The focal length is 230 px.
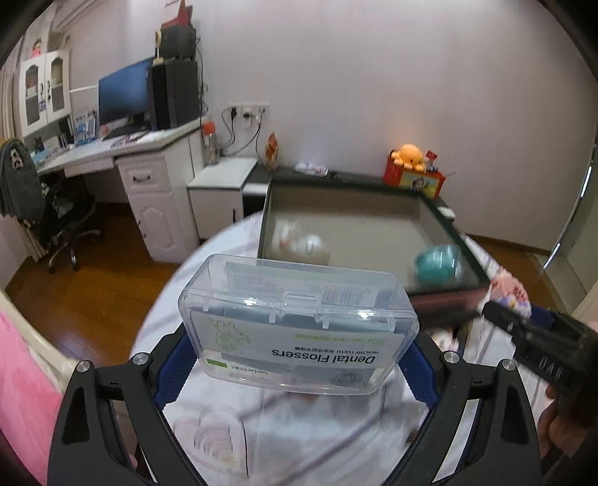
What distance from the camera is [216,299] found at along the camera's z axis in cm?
7.3

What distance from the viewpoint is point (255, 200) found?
112.0 centimetres

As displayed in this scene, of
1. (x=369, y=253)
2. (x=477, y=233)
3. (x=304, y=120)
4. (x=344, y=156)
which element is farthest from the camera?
(x=477, y=233)

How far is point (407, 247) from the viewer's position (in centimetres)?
32.5

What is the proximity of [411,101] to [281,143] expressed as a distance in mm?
832

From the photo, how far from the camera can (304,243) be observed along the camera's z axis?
0.819ft

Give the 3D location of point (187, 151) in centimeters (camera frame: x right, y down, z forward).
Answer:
(-53.9, -48.0, 100.7)

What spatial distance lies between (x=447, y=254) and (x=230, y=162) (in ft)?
4.205

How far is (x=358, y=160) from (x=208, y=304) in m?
1.412

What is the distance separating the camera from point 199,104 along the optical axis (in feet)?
3.453

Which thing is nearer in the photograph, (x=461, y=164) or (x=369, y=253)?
(x=369, y=253)

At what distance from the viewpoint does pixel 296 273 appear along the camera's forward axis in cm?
8.9

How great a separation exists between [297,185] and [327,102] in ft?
3.372

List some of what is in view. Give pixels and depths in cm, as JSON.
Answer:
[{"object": "monitor", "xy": [123, 94], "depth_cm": 88.6}, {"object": "bed", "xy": [318, 441], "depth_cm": 13.4}]

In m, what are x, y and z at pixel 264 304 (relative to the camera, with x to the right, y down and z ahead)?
(-0.010, 0.019, 0.073)

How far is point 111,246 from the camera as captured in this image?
128.9 centimetres

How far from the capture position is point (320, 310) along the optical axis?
7.2 centimetres

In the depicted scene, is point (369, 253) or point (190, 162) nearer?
point (369, 253)
